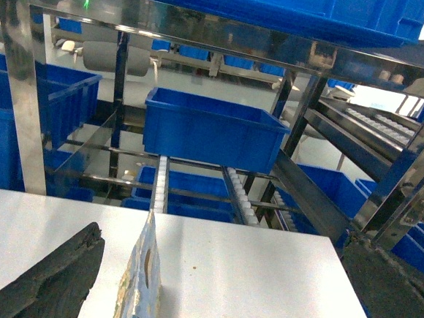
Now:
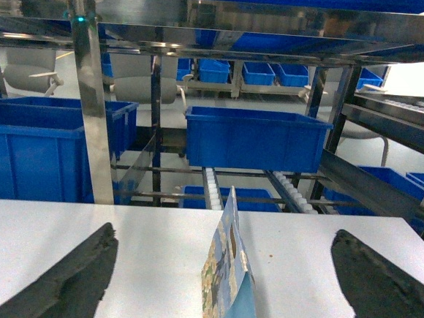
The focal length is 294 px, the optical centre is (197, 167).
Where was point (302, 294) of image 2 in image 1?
[213, 311]
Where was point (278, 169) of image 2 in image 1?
[233, 166]
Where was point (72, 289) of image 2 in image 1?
on the gripper
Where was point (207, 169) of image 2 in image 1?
[162, 158]
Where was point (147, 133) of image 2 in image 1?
[108, 108]
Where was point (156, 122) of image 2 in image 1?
[120, 97]
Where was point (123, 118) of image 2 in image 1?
[79, 92]
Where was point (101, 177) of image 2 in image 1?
[32, 166]
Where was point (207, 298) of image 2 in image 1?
[117, 312]
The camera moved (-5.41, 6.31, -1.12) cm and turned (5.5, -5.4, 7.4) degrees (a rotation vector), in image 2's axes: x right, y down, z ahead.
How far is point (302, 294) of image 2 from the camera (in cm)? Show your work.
Match in image 1: (213, 311)
Lens distortion: small
With the camera's turn undone = (213, 311) rotated by (-5.5, 5.4, -7.4) degrees = (264, 345)
Parallax in y = 345 − 294 = 51 px
Pixels from centre = 345 − 167 = 178 px
Depth = (focal length × move down − pixels from centre × move ahead) / parallax = (294 × 6.31 − 178 × (-1.12)) / 51 = (1855.14 − (-199.36)) / 51 = 2054.5 / 51 = 40.3 cm
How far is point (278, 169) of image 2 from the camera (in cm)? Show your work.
Match in image 1: (233, 166)
Lens distortion: small
With the camera's turn undone = (233, 166) rotated by (-5.5, 5.4, -7.4) degrees = (263, 188)
Parallax in y = 188 − 169 = 19 px
Pixels from centre = 188 − 167 = 21 px
Depth = (focal length × move down − pixels from centre × move ahead) / parallax = (294 × 6.31 − 21 × (-1.12)) / 19 = (1855.14 − (-23.52)) / 19 = 1878.66 / 19 = 98.9 cm
